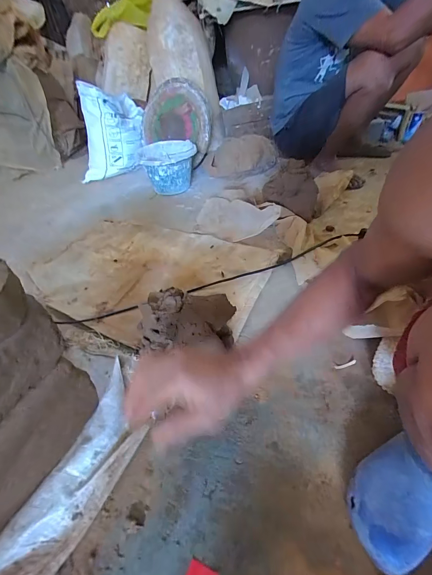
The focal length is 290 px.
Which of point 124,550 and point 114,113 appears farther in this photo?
point 114,113

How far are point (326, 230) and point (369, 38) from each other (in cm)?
52.1

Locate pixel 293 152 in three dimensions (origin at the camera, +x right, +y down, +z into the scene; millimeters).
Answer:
(357, -627, 1326)

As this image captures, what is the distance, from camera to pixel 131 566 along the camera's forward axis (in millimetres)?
400

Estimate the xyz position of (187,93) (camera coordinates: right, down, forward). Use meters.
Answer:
(-0.121, -0.833, 1.229)

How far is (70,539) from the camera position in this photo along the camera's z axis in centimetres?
42.5

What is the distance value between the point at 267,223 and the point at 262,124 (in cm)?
74.8

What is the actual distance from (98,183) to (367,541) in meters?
1.539

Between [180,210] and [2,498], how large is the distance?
938mm

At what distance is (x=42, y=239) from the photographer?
1.104 meters

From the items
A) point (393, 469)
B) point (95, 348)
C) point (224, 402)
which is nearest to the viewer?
point (224, 402)

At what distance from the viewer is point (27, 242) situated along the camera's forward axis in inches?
42.44

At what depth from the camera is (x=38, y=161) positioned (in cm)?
161.4

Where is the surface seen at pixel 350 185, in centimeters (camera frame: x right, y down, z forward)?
(51.8, -39.2, 109.9)

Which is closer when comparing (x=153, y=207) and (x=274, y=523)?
(x=274, y=523)

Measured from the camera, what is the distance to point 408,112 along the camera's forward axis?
4.270ft

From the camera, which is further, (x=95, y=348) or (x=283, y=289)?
(x=283, y=289)

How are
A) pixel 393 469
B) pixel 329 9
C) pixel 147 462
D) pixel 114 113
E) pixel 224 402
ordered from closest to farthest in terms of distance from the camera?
pixel 224 402 → pixel 393 469 → pixel 147 462 → pixel 329 9 → pixel 114 113

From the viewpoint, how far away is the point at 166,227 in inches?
40.15

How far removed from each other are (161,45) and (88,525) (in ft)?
5.618

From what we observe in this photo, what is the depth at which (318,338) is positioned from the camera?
0.394 meters

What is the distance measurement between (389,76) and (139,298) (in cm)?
98.3

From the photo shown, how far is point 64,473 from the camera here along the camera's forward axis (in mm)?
464
